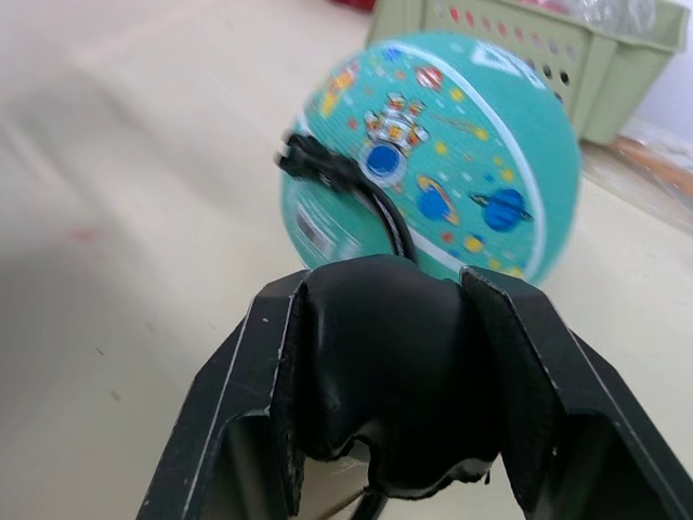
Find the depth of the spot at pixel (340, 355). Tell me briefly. The estimated depth of the spot at pixel (340, 355) from the camera is 0.072 meters.
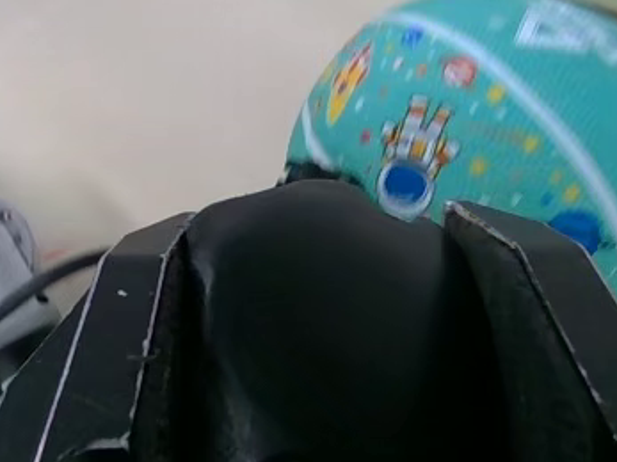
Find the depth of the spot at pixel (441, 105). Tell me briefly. The estimated depth of the spot at pixel (441, 105) from the camera is 0.254 meters.
